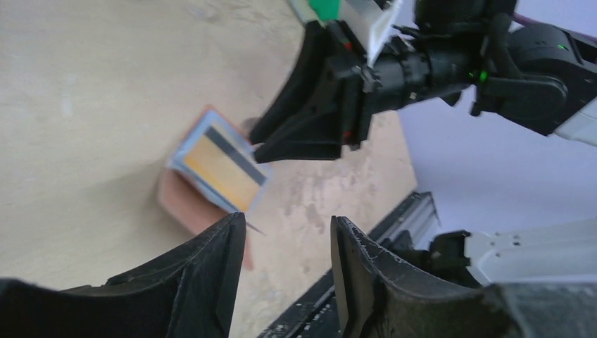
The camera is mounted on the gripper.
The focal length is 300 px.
From the look of it, the spot at x=284, y=248 is 37.2 centimetres from the camera.
The spot at x=213, y=227 lies at roughly 11.9 centimetres from the camera.
Along the optical axis, the spot at x=272, y=97 lies beyond the spot at x=301, y=67 by 15.1 centimetres.
The spot at x=159, y=25 sits 29.8 centimetres from the camera.
Of the two, the spot at x=31, y=275 and the spot at x=489, y=279, the farther is the spot at x=489, y=279.
